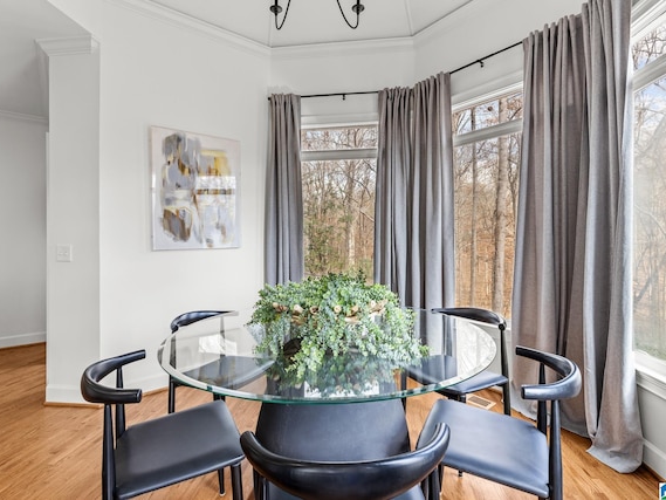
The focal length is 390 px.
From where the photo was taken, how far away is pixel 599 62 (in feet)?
7.10

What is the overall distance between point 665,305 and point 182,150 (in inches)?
131

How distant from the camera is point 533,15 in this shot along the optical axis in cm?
272

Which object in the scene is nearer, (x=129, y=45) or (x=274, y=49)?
(x=129, y=45)

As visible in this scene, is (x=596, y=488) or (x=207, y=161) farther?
(x=207, y=161)

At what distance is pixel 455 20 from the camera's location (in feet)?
10.8

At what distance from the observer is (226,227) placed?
3.46 m

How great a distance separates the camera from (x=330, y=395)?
1.17m

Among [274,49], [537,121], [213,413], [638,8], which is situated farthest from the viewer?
[274,49]

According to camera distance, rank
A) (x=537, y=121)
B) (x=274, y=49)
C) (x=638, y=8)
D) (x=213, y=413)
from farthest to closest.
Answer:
1. (x=274, y=49)
2. (x=537, y=121)
3. (x=638, y=8)
4. (x=213, y=413)

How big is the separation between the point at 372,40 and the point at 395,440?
137 inches

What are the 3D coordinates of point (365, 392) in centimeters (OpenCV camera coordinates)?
(10, 43, 119)

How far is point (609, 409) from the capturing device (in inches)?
81.9

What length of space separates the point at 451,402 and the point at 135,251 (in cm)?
248

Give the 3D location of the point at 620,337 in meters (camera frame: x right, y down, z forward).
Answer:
(1.47, 0.45, 2.02)

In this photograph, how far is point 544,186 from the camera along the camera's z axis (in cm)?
247

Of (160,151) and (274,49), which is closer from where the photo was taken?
(160,151)

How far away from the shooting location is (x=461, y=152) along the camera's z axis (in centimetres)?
343

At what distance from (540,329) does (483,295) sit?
776 millimetres

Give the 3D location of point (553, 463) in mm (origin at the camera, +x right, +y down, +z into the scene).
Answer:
(699, 677, 1257)

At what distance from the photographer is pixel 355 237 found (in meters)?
3.87

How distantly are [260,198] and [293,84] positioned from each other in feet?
3.78

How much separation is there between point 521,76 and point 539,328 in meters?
1.76
